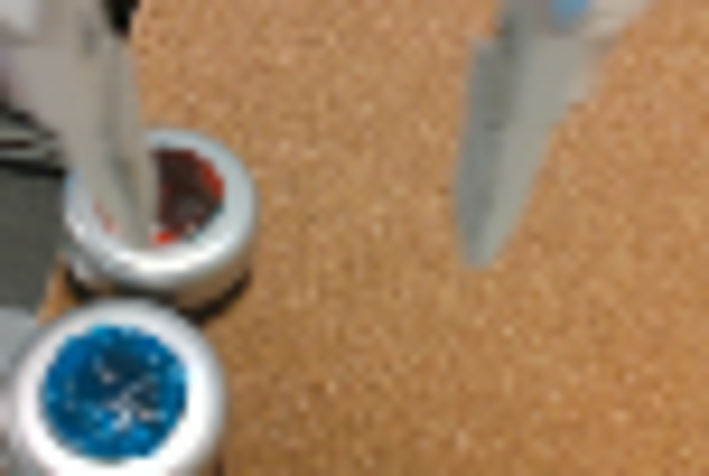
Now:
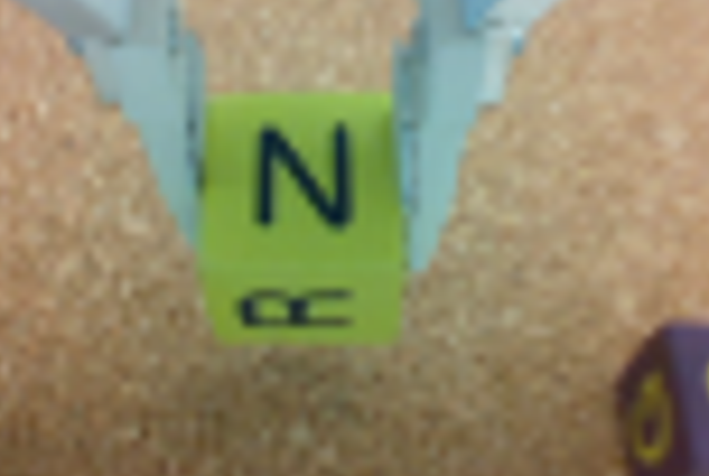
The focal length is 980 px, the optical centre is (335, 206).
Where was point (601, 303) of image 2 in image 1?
out of view
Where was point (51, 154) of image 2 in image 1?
[334, 429]
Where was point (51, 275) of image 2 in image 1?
out of view
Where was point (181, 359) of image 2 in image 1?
out of view
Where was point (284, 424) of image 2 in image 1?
out of view
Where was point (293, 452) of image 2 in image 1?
out of view
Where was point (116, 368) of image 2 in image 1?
out of view
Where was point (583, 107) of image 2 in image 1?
out of view
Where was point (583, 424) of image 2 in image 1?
out of view
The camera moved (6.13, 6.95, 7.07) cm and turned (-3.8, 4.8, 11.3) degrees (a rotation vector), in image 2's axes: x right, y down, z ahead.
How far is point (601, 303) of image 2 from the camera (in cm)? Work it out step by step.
Match in image 1: out of view, so can't triangulate
Depth by eye ≈ 26.1 cm
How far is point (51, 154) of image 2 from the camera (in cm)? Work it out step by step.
Match in image 1: (334, 429)
Lens distortion: small
Without the rotation = (334, 429) rotated by (3.8, -4.8, -11.3) degrees = (290, 366)
Disparity in x = 290 − 51 = 239 px
Pixels from centre = 290 − 335 = -45 px
Depth = (focal length × move right − pixels from centre × move ahead) ÷ disparity = (980 × 6.13 − (-45) × 7.07) ÷ 239 = (6007.4 − (-318.15)) ÷ 239 = 6325.55 ÷ 239 = 26.5 cm
